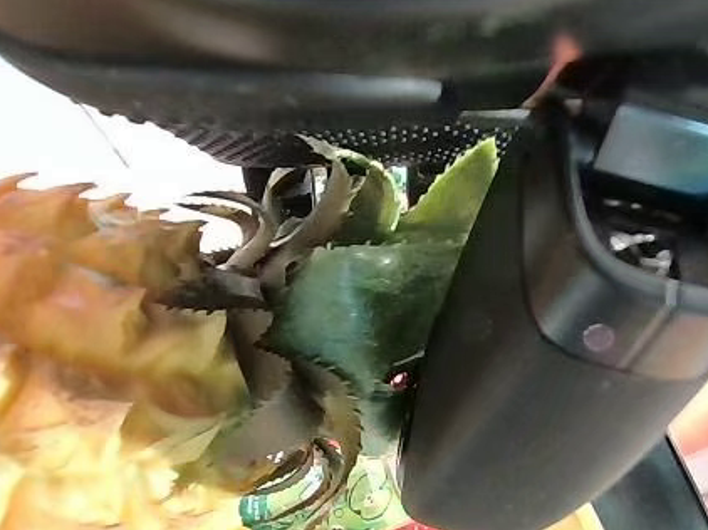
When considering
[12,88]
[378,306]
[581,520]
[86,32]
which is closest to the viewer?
[86,32]

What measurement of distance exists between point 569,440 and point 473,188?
0.04 metres

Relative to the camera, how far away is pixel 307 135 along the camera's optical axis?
72 millimetres

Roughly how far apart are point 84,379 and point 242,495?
0.03m

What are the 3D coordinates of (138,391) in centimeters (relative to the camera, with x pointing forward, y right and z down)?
(7.5, -3.1, 1.9)

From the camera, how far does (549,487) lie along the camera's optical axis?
2.69 inches

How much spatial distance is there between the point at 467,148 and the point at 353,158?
0.061 ft

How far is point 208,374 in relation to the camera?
0.252 ft

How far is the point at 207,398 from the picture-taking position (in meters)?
0.08

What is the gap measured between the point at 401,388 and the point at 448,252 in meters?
0.02

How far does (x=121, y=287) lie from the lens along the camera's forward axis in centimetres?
7.8

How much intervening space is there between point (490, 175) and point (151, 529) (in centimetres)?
7.6

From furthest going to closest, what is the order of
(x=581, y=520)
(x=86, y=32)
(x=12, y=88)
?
1. (x=12, y=88)
2. (x=581, y=520)
3. (x=86, y=32)

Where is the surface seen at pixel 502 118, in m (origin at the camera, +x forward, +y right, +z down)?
(0.065, 0.019, -0.018)

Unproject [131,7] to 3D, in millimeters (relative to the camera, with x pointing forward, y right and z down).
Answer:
(50, -20, -23)

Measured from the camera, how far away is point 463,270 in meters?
0.07

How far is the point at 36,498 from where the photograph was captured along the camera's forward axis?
7.2 cm

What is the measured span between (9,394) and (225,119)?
48 millimetres

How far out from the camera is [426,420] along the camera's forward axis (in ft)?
0.24

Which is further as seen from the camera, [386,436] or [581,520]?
[581,520]

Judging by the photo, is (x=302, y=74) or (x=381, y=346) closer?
(x=302, y=74)

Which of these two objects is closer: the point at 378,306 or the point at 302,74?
the point at 302,74

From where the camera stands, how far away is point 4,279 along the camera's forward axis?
0.249 feet
